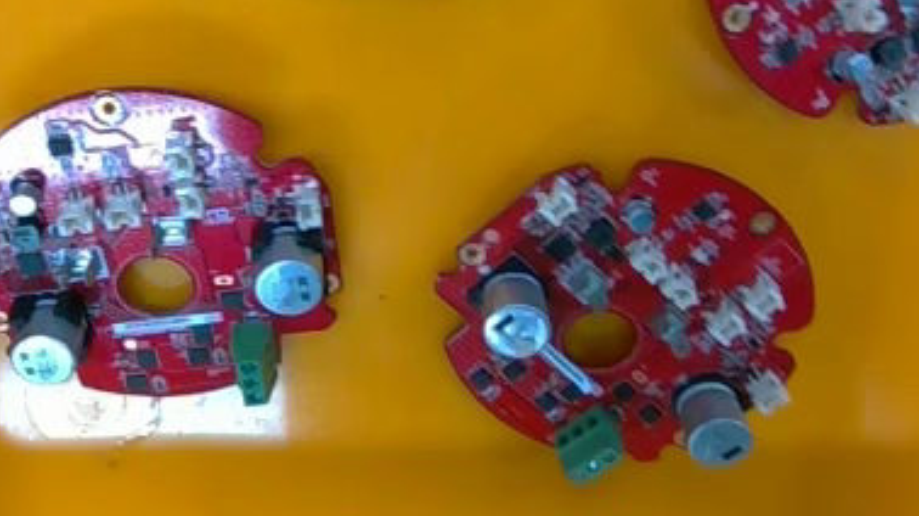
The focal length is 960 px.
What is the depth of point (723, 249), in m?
0.232
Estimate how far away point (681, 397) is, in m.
0.250
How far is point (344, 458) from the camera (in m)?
0.270
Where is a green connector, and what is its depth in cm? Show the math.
Location: (592, 441)
Edges: (560, 460), (618, 431)
Span in the image = √((618 − 560)² + (460 − 431)²) = 65 px
Actual span ≈ 1.7 cm
Distance from the camera = focal length × actual span / span in the image = 960 × 1.7 / 65 = 25.1 cm
